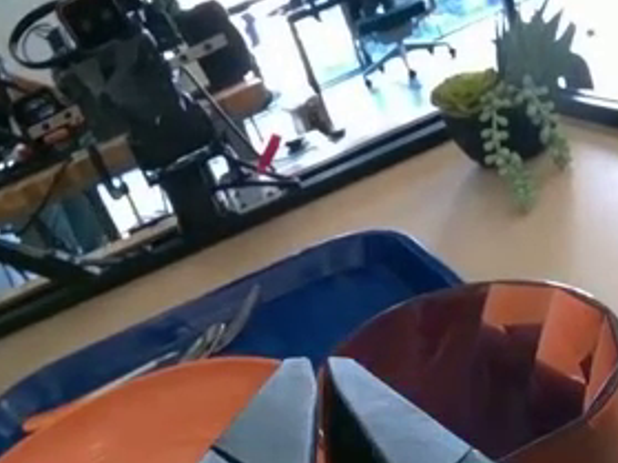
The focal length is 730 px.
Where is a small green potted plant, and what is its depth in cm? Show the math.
Position in the image: (495, 105)
Opposite edges: (472, 157), (575, 54)
Apparent span = √((575 - 472)² + (157 - 54)²) = 146 px
Physical span ≈ 12.4 cm
Distance from the camera = focal length · physical span / apparent span = 730 · 12.4 / 146 = 62.0 cm
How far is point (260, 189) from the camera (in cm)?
83.8
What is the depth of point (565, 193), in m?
0.581
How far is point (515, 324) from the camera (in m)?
0.252
